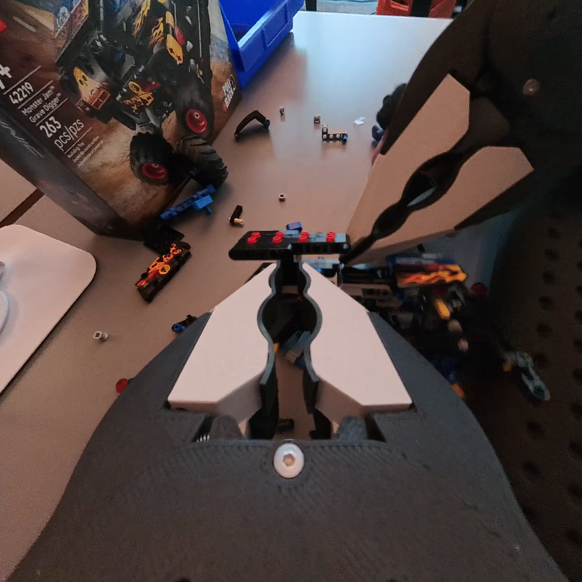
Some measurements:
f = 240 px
I'd like the distance from the camera to the point at <455, 62>.
Answer: 0.109 meters
How far back from the point at <463, 410> is the point at <392, 209> along the optical axis?
Answer: 0.082 meters
Camera-wise, the point at <54, 433> or the point at <525, 116>, which is closer?
Answer: the point at <525, 116>
